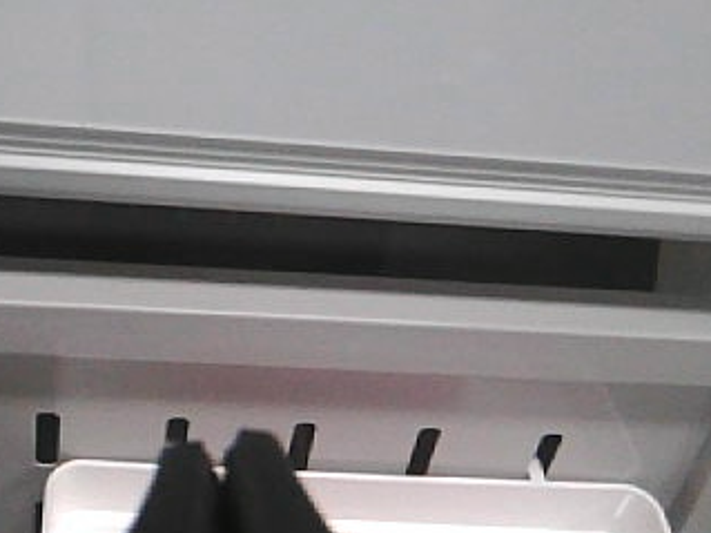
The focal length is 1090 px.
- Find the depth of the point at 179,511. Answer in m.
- ~0.094 m
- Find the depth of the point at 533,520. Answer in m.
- ~0.371 m
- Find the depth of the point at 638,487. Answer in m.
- ~0.377 m
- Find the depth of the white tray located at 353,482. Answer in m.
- ~0.353 m
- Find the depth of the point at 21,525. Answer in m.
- ~0.352 m
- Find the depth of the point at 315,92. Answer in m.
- ~0.256 m
